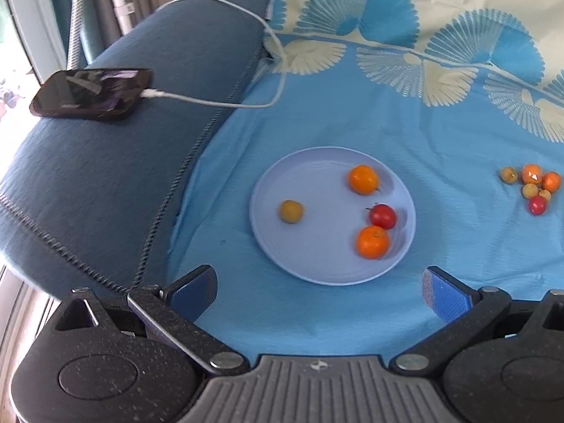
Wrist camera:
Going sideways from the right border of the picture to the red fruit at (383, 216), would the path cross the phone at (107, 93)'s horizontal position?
no
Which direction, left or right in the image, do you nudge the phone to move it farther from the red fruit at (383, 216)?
left
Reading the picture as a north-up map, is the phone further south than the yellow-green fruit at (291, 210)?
no
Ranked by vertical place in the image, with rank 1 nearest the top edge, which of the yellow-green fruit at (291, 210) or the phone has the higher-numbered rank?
the yellow-green fruit
